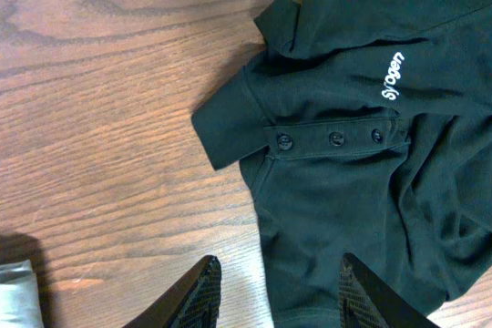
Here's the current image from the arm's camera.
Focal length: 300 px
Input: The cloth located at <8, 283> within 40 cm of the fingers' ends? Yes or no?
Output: yes
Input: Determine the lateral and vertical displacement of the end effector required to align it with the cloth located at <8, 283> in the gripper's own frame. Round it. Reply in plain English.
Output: The in-plane displacement from the gripper axis to the cloth located at <8, 283> amounts to 22 cm left and 12 cm down.
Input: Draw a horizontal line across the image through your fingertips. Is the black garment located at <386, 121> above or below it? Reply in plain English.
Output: The black garment located at <386, 121> appears above the fingertips in the image.
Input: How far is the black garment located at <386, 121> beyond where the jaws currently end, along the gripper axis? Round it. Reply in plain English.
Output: The axial distance from the jaws to the black garment located at <386, 121> is 18 cm.
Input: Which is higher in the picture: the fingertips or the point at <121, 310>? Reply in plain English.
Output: The fingertips are higher in the picture.
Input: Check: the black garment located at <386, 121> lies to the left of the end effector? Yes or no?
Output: no
